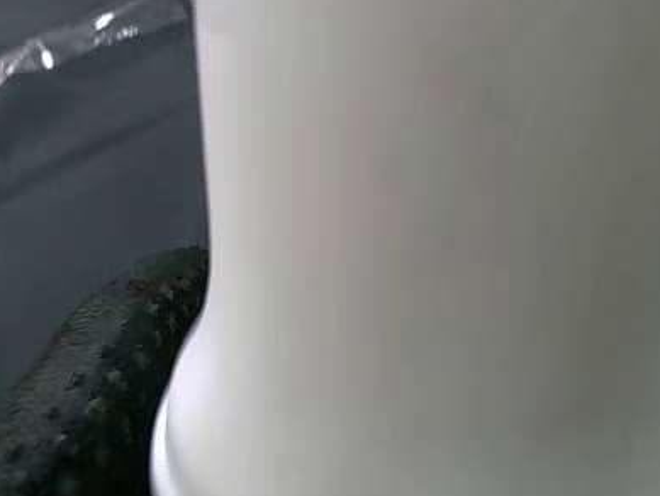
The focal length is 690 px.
(1) Can you see whether the point at (x=645, y=182) or the point at (x=95, y=128) is farther from the camera?
Solution: That's the point at (x=95, y=128).
(2) Can you see whether the point at (x=97, y=223) or the point at (x=282, y=95) is farther from the camera?
Solution: That's the point at (x=97, y=223).
(3) Can you see whether the point at (x=129, y=335) or the point at (x=102, y=51) is farther from the camera?
Solution: That's the point at (x=102, y=51).
(4) Find the distance between the point at (x=97, y=223) and the point at (x=95, y=128).
Solution: I get 7.8 cm.
